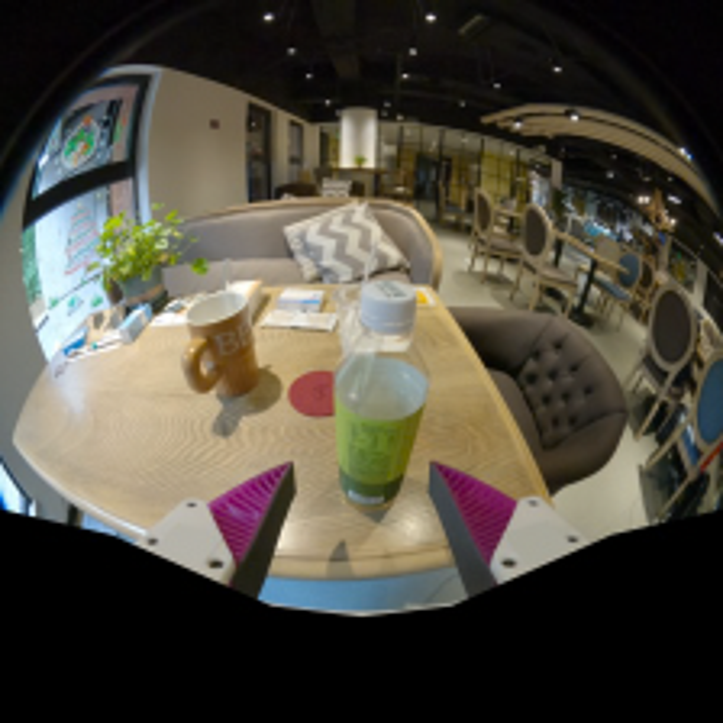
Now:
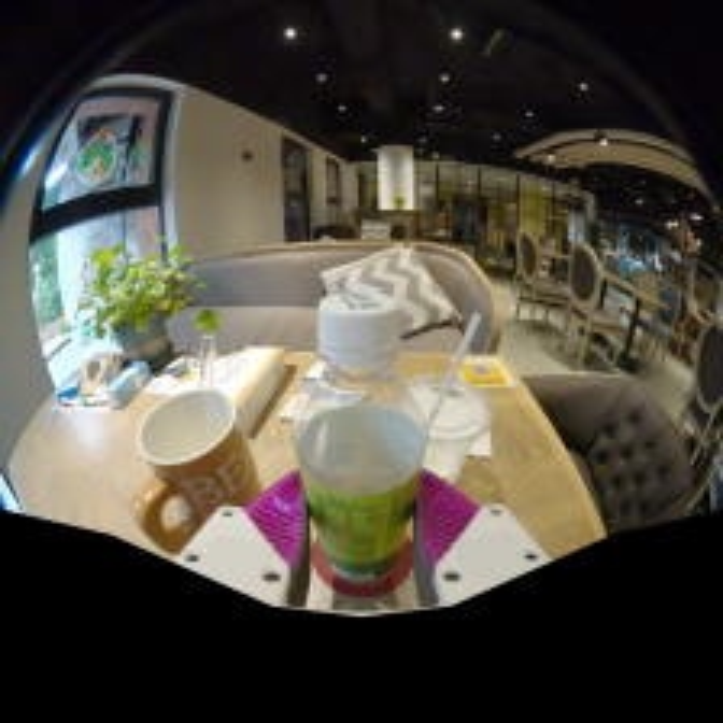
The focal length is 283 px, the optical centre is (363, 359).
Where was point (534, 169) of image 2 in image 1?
[500, 134]
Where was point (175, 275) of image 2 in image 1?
[173, 233]
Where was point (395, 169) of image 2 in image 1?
[358, 130]
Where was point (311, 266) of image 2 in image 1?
[275, 222]
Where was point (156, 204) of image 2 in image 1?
[130, 177]
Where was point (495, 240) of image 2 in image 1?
[457, 197]
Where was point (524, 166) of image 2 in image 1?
[490, 131]
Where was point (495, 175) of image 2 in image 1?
[459, 137]
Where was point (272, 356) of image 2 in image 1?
[253, 286]
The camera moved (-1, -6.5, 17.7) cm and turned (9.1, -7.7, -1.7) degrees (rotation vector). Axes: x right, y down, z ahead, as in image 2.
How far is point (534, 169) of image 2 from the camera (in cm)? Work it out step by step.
In image 1: (500, 134)
Lens distortion: too large to triangulate
Estimated depth ≈ 401.0 cm
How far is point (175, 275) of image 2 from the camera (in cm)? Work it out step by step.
In image 1: (173, 233)
Lens distortion: too large to triangulate
Estimated depth ≈ 46.9 cm
